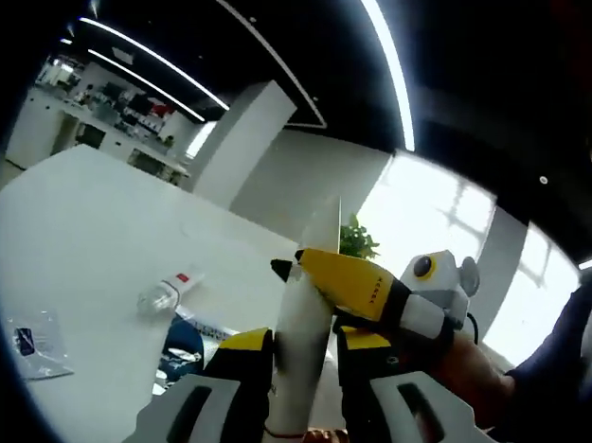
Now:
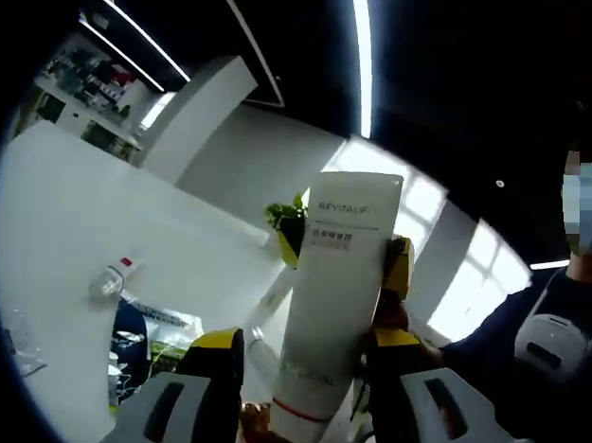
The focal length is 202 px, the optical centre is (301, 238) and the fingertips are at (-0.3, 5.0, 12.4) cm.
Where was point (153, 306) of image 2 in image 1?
[213, 325]
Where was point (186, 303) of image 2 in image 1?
[249, 323]
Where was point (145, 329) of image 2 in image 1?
[202, 349]
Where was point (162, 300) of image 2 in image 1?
[223, 319]
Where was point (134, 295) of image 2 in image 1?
[190, 312]
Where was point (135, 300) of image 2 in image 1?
[192, 317]
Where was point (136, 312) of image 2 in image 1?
[193, 330]
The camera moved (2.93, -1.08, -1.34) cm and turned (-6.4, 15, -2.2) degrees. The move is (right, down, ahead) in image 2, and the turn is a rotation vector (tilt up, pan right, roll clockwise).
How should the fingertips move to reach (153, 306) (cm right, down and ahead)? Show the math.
Same point in image 1: (213, 325)
Lens distortion: too large to triangulate
Estimated depth ≈ 19.3 cm
Right of the camera ≈ -18.7 cm
Down from the camera ≈ 8.6 cm
From the fingertips = (right, down, depth) - fingertips = (-18.7, 8.6, 19.3) - (-0.3, 5.0, 12.4) = (-18.4, 3.6, 6.9) cm
Would the fingertips close on that exact spot? no
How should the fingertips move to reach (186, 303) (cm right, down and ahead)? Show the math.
Same point in image 1: (249, 323)
Lens distortion: too large to triangulate
Estimated depth ≈ 25.4 cm
Right of the camera ≈ -17.3 cm
Down from the camera ≈ 9.7 cm
From the fingertips = (right, down, depth) - fingertips = (-17.3, 9.7, 25.4) - (-0.3, 5.0, 12.4) = (-17.0, 4.7, 13.0) cm
Would the fingertips close on that exact spot? no
